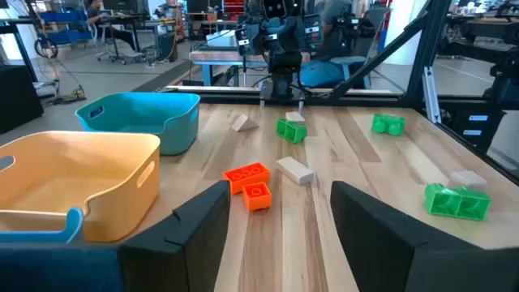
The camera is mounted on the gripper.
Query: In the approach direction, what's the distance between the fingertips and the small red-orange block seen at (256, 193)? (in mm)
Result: 219
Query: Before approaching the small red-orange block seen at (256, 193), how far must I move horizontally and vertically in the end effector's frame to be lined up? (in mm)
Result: left by 18 and down by 124
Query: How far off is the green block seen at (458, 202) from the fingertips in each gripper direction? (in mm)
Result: right by 240, down by 122 and forward by 191
